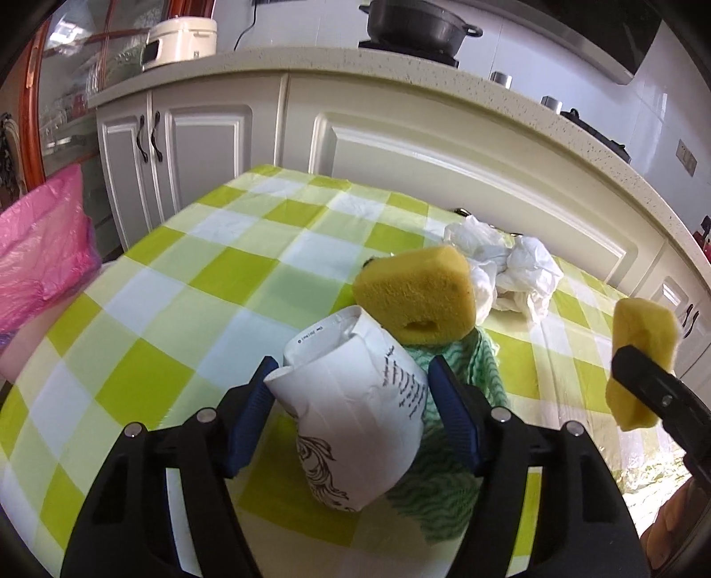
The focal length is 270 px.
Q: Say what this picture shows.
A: A black gripper is positioned around a crumpled white paper cup on a checked tablecloth in a kitchen, with sponges, a cloth and crumpled white material nearby.
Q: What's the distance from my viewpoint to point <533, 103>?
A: Roughly 22.9 cm
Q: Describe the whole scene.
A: In a kitchen, a table covered with a green-and-white checked cloth holds a crumpled paper cup, a yellow sponge, a green wavy-patterned cloth and some crumpled white material. A black gripper reaches in from the bottom, and another dark tool at the right is by a second yellow sponge. Behind the table are white cabinets under a speckled counter with a dark pot and a white appliance on it, and a pink plastic bag is at the left.
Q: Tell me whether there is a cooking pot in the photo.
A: Yes, there is a dark pot.
